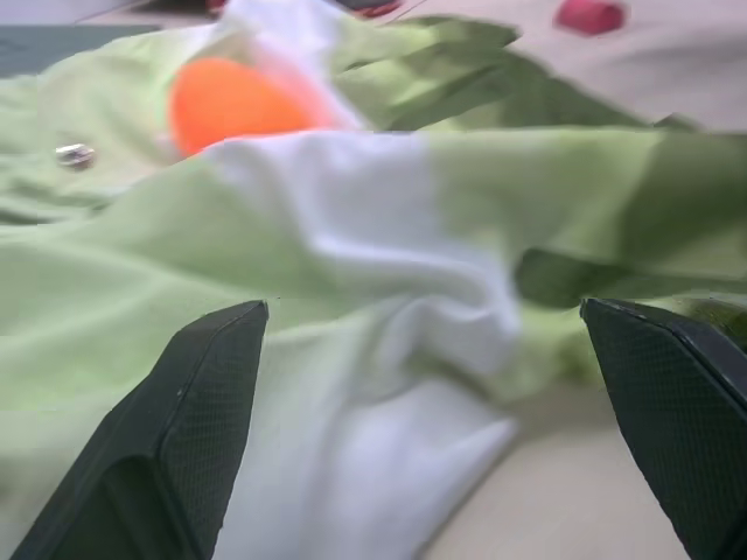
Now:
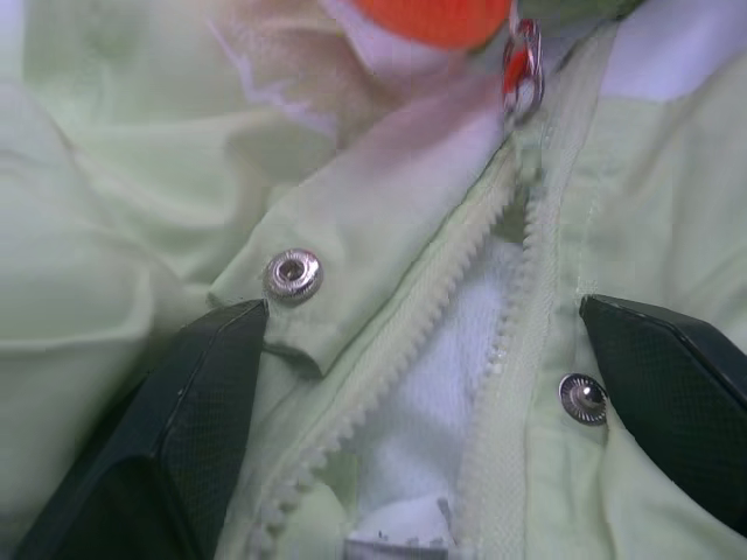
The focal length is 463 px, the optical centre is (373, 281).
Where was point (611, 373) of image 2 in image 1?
on the gripper
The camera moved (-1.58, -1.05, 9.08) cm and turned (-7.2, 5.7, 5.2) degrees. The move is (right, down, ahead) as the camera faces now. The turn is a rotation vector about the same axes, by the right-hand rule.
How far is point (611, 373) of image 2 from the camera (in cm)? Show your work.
In image 1: it moves with the camera, so can't triangulate
Depth by eye ≈ 9.7 cm
